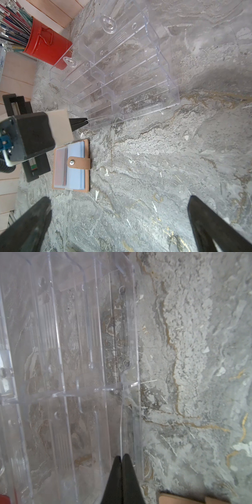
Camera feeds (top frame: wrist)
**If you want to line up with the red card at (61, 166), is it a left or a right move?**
left

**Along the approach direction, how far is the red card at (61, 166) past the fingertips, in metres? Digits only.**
0.220

